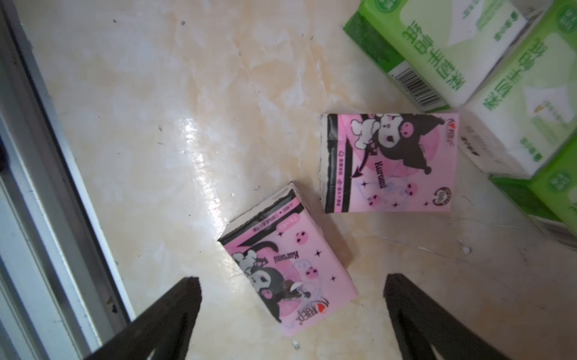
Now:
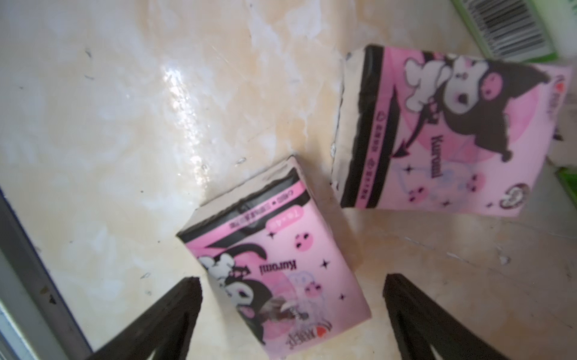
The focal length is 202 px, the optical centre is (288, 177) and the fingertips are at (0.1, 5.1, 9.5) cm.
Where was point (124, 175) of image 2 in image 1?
[178, 205]
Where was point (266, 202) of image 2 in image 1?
[275, 213]
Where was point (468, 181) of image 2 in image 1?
[406, 189]
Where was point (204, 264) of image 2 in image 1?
[237, 259]
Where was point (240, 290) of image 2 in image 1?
[261, 276]
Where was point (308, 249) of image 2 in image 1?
[305, 243]
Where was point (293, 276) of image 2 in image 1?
[296, 263]
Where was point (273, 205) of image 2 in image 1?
[280, 214]
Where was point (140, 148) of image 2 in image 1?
[189, 185]
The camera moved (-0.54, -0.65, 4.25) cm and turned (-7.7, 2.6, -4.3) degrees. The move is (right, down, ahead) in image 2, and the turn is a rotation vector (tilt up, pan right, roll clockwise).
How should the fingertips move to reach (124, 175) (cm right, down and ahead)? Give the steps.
In image 1: (178, 205)
Lens distortion: small
Without the rotation = (178, 205) rotated by (7.7, -2.6, 4.3) degrees = (166, 169)
Shift in x = 166 − 124 = 42 px
Pixels from centre = 166 − 288 = -122 px
Depth = (focal length × move right − pixels from centre × move ahead) / shift = (202 × (-0.54) − (-122) × 4.25) / 42 = (-109.08 − (-518.5)) / 42 = 409.42 / 42 = 9.7 cm
Right of the camera = (x − centre x) × depth / focal length = (124 − 288) × 9.7 / 202 = -7.9 cm
Down from the camera = (y − centre y) × depth / focal length = (175 − 177) × 9.7 / 202 = -0.1 cm
From the fingertips = (right, down, depth) − fingertips = (-7.9, -0.1, 9.7) − (0.1, 5.1, 9.5) = (-8.0, -5.2, 0.2) cm
Between the fingers? no
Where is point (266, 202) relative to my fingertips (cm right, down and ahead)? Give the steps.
In image 1: (275, 213)
Lens distortion: small, but non-square pixels can throw off triangulation
Depth by eye ≈ 7.5 cm
Right of the camera = (x − centre x) × depth / focal length = (266 − 288) × 7.5 / 202 = -0.8 cm
Down from the camera = (y − centre y) × depth / focal length = (202 − 177) × 7.5 / 202 = 0.9 cm
From the fingertips = (right, down, depth) − fingertips = (-0.8, 0.9, 7.5) − (0.1, 5.1, 9.5) = (-0.9, -4.2, -2.0) cm
Between the fingers? no
